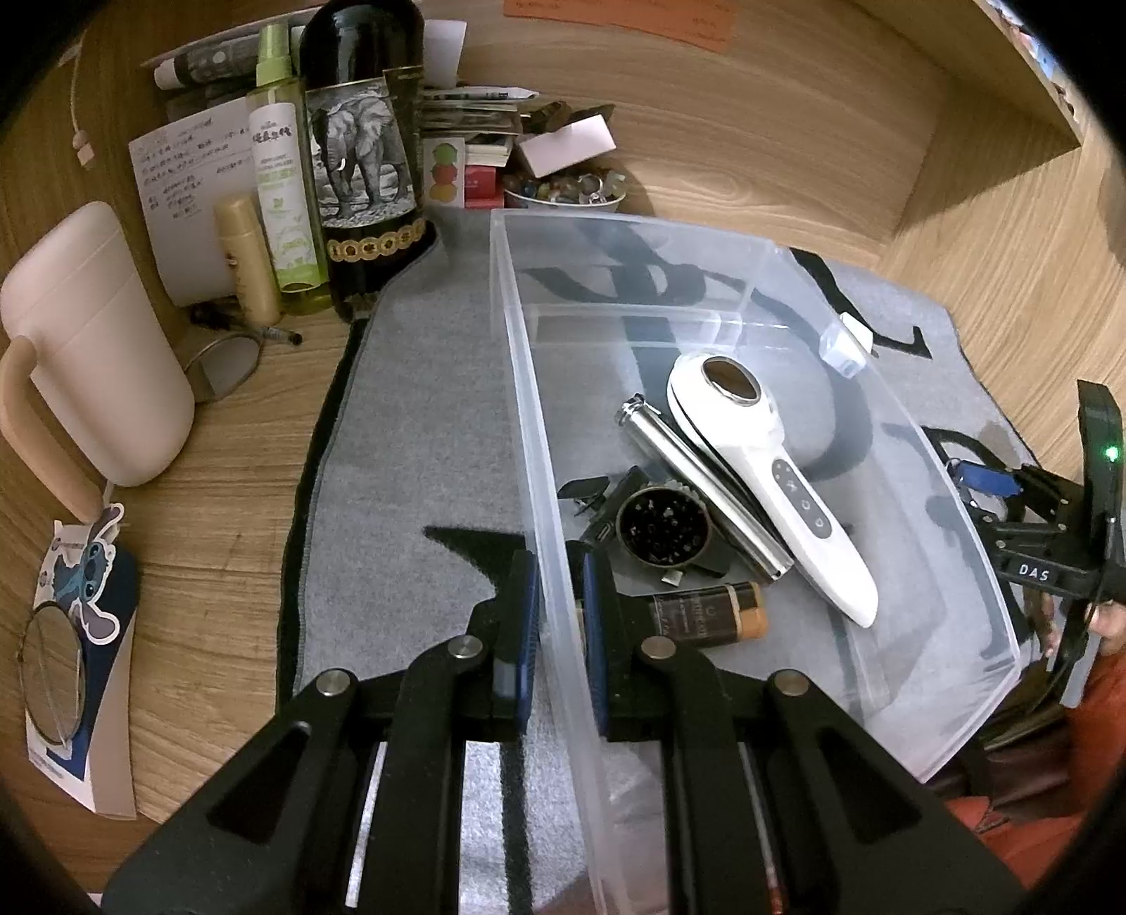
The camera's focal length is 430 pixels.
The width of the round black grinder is 3.5 centimeters.
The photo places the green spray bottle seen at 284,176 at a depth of 18.0 centimeters.
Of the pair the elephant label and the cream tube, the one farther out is the cream tube.
